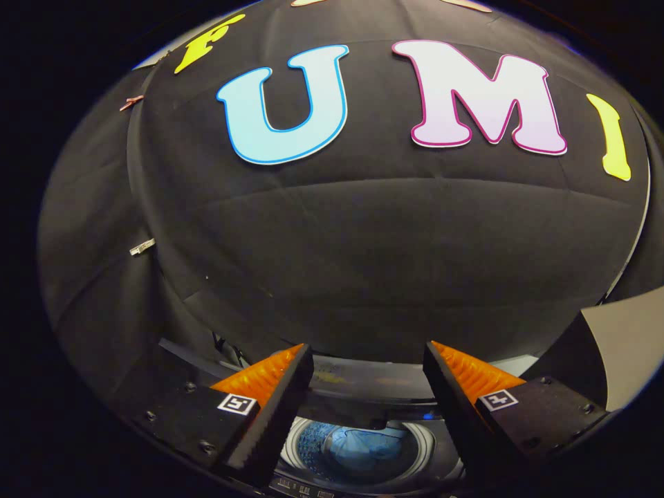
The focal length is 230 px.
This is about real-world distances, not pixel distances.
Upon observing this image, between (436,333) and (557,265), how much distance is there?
434mm

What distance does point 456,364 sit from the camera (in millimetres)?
96

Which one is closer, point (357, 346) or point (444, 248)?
point (444, 248)

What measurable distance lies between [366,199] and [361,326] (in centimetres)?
43.9

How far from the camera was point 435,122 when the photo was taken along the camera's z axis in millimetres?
325

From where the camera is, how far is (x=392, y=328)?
62.1 centimetres

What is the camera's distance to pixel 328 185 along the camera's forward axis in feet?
1.478

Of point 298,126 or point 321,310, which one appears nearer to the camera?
point 298,126

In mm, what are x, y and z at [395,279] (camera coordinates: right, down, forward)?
(150, 85, 522)

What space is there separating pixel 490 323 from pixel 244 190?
0.799m

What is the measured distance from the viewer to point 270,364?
4.52 inches

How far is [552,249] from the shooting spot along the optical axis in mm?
347

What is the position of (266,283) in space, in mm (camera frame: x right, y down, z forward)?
(-197, 113, 650)

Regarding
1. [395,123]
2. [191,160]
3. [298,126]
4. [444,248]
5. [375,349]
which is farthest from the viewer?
[375,349]

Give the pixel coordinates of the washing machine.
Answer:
(363, 449)

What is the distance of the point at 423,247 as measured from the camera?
458 millimetres

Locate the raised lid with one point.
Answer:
[370,377]

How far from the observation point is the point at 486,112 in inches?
10.77

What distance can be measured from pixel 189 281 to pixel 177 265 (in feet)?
0.287

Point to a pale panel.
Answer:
(640, 333)
